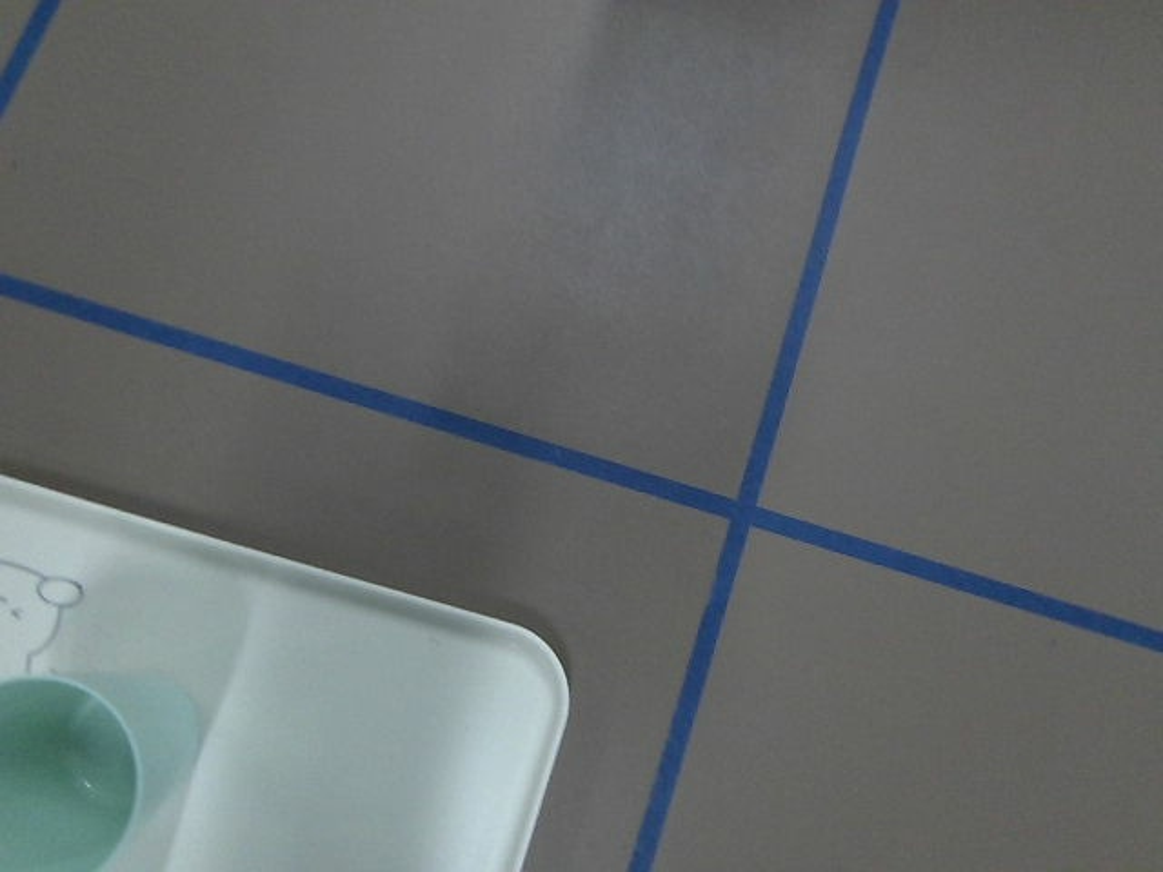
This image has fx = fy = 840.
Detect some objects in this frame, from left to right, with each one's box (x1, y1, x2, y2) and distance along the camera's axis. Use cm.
light green cup: [0, 676, 198, 872], 35.4 cm
white tray: [0, 476, 567, 872], 36.7 cm

